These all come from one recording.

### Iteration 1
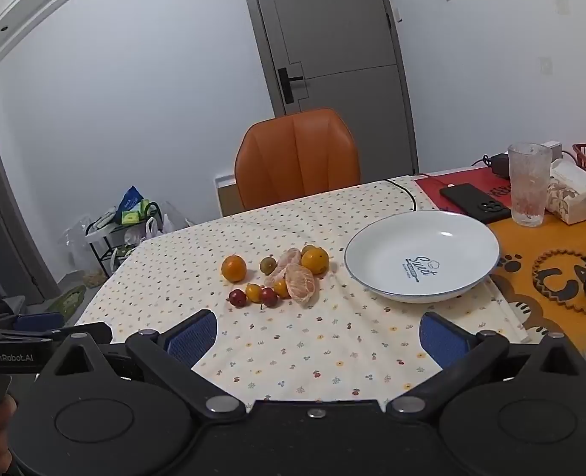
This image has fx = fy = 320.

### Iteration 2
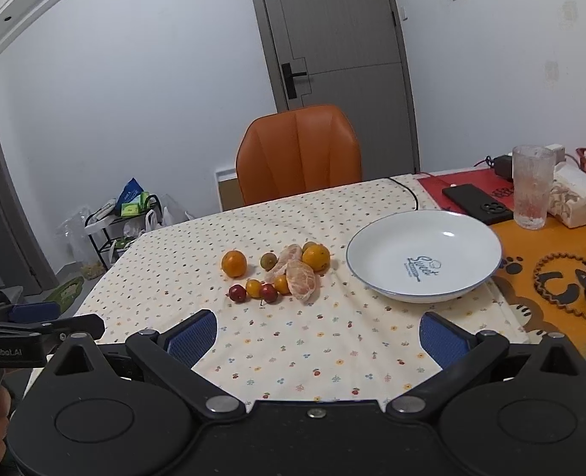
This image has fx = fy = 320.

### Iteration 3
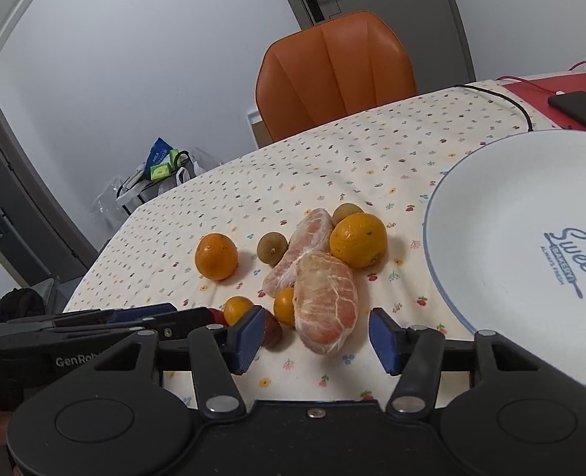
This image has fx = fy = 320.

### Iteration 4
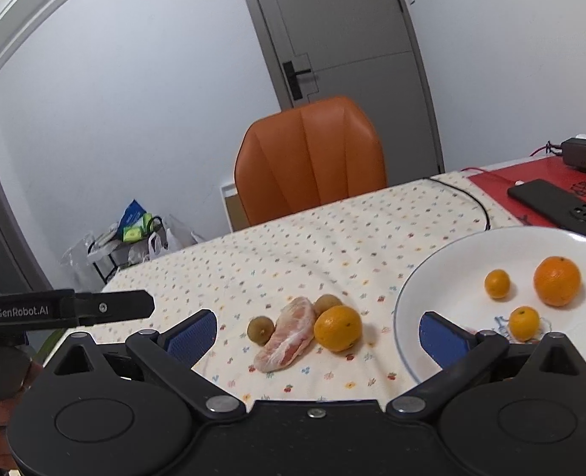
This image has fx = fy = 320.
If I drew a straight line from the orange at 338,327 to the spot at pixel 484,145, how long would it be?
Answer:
135.6 cm
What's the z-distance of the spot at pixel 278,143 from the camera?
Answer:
100.7 cm
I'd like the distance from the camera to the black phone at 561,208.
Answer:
28.9 cm
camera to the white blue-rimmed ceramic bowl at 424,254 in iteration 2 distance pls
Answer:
42.4 cm
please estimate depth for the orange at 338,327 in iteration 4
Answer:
24.1 cm
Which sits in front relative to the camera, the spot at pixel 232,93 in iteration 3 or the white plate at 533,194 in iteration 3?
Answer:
the white plate at 533,194 in iteration 3
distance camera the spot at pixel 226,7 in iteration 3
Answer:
142.4 cm
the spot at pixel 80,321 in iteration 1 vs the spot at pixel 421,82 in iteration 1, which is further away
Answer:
the spot at pixel 421,82 in iteration 1
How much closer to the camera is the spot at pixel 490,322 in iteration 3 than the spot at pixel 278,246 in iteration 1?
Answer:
45.0 cm
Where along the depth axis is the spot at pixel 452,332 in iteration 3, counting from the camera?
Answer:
15.3 cm
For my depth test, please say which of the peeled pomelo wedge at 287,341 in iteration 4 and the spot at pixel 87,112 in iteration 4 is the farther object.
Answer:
the spot at pixel 87,112 in iteration 4
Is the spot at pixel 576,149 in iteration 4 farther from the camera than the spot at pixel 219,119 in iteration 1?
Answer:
no
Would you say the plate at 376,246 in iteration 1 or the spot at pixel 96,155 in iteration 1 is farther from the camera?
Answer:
the spot at pixel 96,155 in iteration 1
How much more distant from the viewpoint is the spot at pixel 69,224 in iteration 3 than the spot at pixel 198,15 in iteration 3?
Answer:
92.4 cm
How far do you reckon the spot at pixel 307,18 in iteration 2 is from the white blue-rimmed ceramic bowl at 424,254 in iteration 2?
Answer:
185.7 cm
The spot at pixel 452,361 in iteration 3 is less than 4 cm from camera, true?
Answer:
no
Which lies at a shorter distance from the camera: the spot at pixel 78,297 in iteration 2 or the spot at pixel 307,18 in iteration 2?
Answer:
the spot at pixel 307,18 in iteration 2
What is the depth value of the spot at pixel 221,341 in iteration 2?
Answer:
37.5 cm
